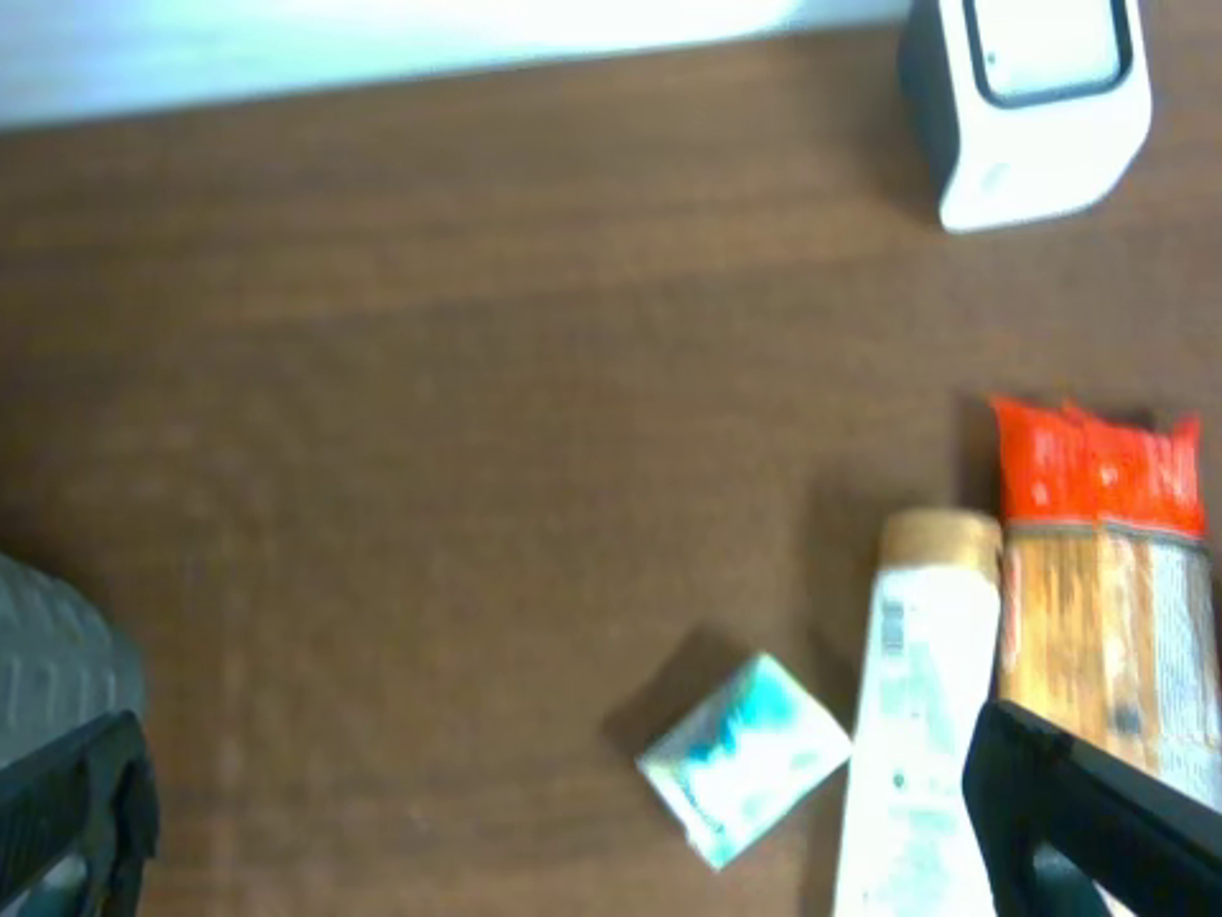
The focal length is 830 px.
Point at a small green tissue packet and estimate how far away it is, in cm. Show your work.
Position in the image: (757, 747)
Opposite edges: (677, 817), (811, 699)
Apparent span = √((811 − 677)² + (817 − 699)²) = 179 px
Real span ≈ 7.3 cm
Depth = focal length × real span / apparent span = 830 × 7.3 / 179 = 33.8 cm
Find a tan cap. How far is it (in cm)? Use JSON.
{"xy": [933, 536], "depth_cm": 34.9}
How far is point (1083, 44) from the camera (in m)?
0.383
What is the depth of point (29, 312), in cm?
46.1
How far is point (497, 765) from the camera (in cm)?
37.3
